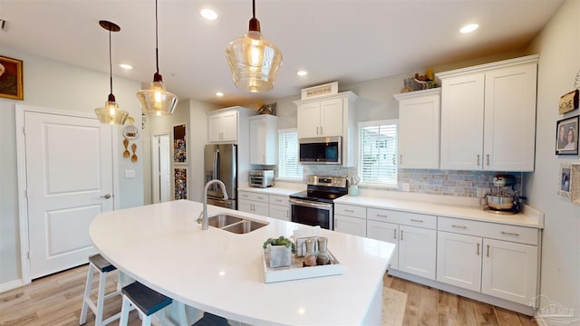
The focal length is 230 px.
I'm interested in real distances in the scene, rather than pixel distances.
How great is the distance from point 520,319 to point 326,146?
266 cm

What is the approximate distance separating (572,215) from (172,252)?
2.69 meters

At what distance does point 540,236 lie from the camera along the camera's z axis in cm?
197

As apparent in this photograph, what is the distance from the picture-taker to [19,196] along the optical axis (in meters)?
2.55

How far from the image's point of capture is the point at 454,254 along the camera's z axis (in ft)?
7.68

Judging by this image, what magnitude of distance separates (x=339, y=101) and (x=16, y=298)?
4.35m

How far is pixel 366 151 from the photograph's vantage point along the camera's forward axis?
347 centimetres

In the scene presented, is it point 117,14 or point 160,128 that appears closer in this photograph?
point 117,14

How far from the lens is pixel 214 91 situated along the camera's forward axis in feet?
13.0

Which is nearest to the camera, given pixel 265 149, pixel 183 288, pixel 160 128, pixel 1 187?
pixel 183 288

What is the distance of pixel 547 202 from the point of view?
1.89 meters

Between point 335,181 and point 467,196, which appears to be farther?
point 335,181

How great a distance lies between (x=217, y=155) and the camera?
4309mm

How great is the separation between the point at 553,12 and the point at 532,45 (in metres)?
0.56

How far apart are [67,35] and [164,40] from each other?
92 centimetres

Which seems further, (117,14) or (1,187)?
(1,187)

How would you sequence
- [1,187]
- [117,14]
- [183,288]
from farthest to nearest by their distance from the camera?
[1,187] → [117,14] → [183,288]

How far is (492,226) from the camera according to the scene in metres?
2.15

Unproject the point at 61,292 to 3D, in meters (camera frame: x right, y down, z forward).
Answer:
(-2.49, 1.40, 2.46)

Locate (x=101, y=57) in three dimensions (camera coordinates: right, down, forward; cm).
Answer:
(-224, -125, 268)

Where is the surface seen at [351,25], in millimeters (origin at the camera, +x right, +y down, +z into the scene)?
(545, -1222, 2012)

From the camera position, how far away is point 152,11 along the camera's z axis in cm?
182

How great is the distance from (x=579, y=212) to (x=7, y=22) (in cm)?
470
